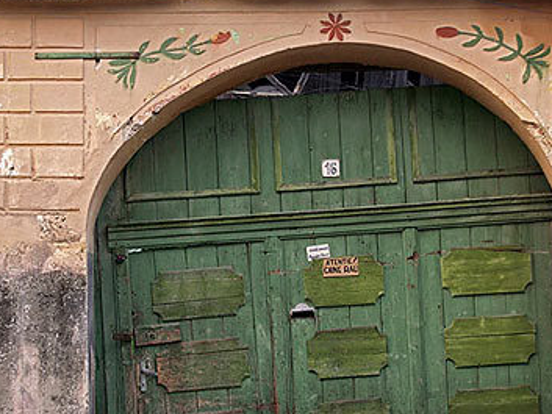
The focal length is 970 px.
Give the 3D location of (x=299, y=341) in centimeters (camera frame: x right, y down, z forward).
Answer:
(16, 92, 662)

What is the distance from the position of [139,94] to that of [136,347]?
5.67 ft

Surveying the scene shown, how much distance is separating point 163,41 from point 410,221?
2042 millimetres

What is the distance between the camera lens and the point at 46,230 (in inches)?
240

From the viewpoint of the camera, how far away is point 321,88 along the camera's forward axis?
724cm

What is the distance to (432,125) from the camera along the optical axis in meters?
6.68

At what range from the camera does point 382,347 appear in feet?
21.6

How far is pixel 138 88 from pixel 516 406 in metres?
3.31

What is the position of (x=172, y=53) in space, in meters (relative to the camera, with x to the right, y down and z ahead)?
(-0.65, -0.97, 6.16)

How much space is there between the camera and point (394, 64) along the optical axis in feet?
21.4

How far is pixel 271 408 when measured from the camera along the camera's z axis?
6.62 metres

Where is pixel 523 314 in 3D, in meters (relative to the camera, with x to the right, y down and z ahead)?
(1.69, 0.74, 6.57)

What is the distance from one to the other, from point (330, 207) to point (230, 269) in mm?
809

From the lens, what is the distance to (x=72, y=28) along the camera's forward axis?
6.16 meters

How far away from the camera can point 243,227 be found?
261 inches

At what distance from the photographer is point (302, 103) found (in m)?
6.70

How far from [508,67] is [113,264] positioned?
2906mm

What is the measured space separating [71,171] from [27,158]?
29 centimetres
